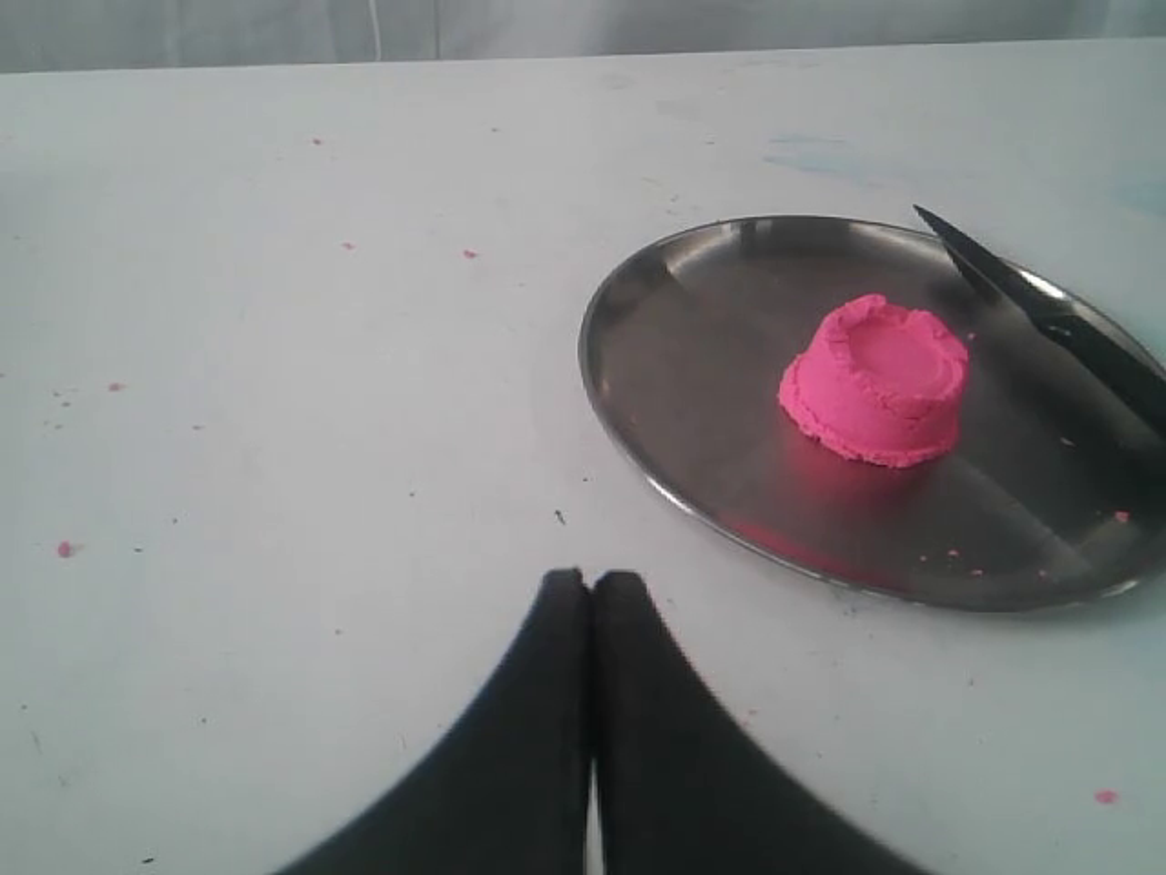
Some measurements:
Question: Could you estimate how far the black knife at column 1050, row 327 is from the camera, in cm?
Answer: 42 centimetres.

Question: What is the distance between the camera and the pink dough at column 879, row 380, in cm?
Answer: 35 centimetres.

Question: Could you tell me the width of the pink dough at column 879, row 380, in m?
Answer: 0.07 metres.

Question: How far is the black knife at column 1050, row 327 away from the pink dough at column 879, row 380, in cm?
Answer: 12 centimetres.

